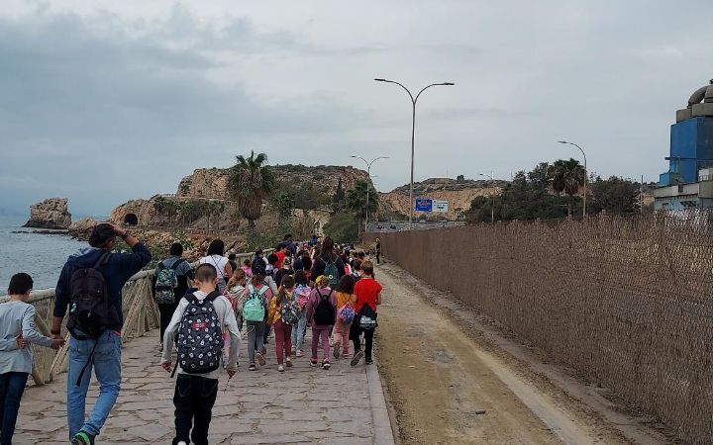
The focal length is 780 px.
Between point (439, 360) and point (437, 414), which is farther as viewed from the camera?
point (439, 360)

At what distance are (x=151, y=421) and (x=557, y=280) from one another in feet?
23.6

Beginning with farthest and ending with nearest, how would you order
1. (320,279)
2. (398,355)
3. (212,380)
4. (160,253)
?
(160,253) > (398,355) > (320,279) > (212,380)

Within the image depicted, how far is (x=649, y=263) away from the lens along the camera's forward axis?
8562 mm

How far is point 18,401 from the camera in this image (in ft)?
20.7

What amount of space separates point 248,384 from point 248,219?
54.4 meters

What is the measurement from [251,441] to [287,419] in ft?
2.93

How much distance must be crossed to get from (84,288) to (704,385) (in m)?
5.34

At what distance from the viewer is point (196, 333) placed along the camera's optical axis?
18.9ft

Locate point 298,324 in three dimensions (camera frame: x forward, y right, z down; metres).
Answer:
(12.04, -0.89, 1.57)

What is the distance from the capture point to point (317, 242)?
81.7 ft

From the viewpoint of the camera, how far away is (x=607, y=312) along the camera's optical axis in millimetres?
9914

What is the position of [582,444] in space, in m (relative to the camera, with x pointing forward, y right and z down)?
(7.52, 2.17, 2.13)

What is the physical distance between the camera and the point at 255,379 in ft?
33.3

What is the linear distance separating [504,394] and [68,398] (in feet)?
18.4

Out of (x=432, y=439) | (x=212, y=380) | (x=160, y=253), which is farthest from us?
(x=160, y=253)

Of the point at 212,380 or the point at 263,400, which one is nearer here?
the point at 212,380

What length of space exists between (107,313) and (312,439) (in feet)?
7.47

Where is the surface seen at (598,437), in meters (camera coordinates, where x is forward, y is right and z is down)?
(7.79, 2.41, 2.14)

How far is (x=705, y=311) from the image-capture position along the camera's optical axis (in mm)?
7098

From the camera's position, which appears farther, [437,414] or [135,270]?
[437,414]

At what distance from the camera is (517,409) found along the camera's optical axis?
8.98 metres

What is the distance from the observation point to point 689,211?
7.64 m
